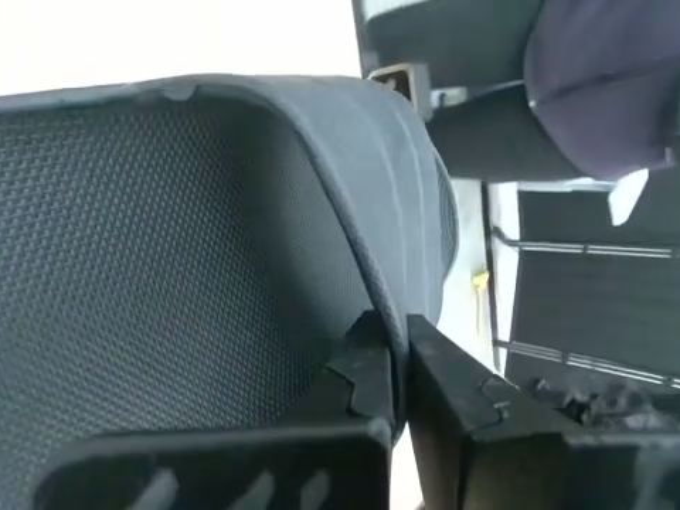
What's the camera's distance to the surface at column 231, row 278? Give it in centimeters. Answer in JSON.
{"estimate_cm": 12.3}
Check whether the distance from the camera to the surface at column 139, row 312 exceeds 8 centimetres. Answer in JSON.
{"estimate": true}
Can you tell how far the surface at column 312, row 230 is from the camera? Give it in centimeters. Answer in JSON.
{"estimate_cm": 13.2}
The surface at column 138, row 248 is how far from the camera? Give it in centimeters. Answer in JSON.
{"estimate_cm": 11.3}
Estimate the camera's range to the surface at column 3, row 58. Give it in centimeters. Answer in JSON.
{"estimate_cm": 19.0}
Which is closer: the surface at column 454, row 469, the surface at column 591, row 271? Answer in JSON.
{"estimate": "surface at column 454, row 469"}
